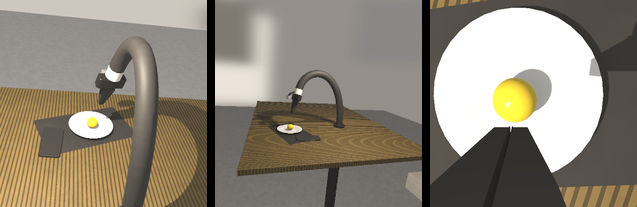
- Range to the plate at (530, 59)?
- 212 millimeters
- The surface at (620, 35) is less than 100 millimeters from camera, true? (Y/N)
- N
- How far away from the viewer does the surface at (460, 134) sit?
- 215 millimeters
